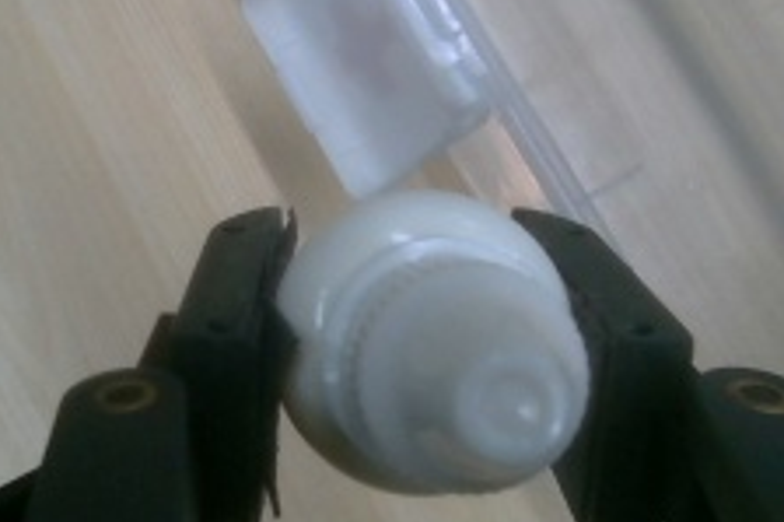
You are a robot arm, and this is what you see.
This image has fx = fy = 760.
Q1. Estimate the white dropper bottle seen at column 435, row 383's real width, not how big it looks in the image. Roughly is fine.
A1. approximately 3 cm

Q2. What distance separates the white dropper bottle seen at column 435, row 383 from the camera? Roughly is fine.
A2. approximately 7 cm

